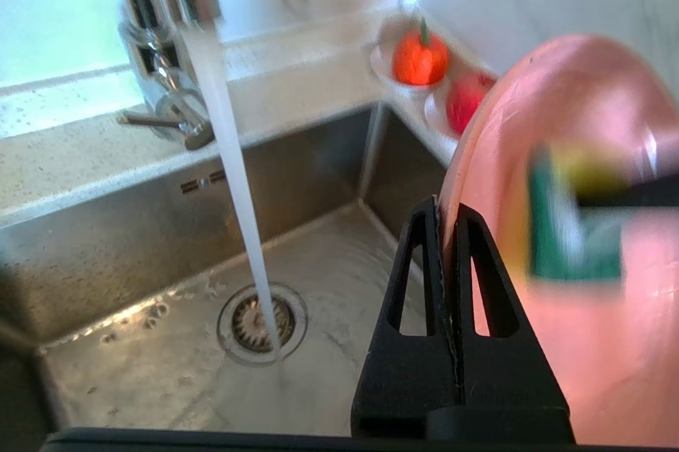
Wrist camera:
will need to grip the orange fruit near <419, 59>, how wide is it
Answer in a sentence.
The true width of the orange fruit near <419, 59> is 7.6 cm.
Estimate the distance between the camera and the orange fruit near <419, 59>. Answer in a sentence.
The distance from the camera to the orange fruit near <419, 59> is 54.4 cm.
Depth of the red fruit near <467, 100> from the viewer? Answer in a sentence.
Measured from the camera, the red fruit near <467, 100> is 50.3 cm away.
